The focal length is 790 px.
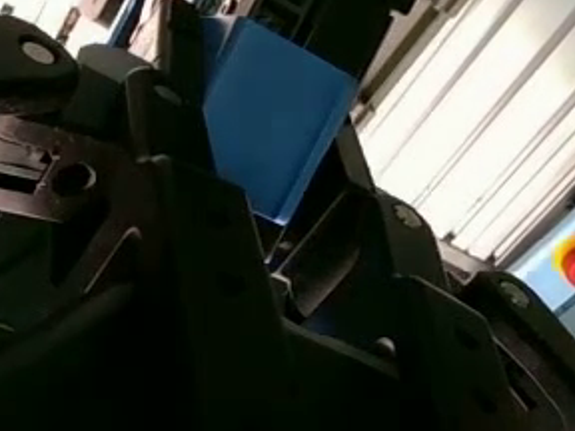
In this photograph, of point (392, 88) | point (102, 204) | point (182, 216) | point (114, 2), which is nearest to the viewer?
point (182, 216)

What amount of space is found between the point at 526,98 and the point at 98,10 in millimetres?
292

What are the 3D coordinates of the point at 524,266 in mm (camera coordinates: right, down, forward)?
(164, 34, 590)

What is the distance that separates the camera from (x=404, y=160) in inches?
22.68

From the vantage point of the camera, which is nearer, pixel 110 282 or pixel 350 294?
pixel 110 282

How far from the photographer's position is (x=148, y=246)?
0.089 meters

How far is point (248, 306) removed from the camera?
0.084 m

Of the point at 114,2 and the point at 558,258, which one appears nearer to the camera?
the point at 114,2

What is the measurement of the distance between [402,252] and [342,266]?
13 mm

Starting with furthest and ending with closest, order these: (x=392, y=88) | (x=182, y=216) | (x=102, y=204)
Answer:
(x=392, y=88)
(x=102, y=204)
(x=182, y=216)

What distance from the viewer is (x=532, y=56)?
0.537 meters

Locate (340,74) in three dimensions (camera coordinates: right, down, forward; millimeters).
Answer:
(8, -23, 128)

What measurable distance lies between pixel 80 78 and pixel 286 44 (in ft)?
0.109

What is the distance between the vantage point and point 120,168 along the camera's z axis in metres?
0.103

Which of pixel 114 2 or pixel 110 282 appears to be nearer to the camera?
pixel 110 282

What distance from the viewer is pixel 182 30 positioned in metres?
0.134

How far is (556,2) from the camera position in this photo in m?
0.517

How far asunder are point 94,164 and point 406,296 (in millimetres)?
45

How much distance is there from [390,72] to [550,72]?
11.1 centimetres

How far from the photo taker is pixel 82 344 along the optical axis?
0.078 m

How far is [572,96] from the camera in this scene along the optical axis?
0.557 m

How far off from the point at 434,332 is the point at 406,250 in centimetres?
2.3

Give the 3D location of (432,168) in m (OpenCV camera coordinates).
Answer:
(0.101, -0.034, 0.582)
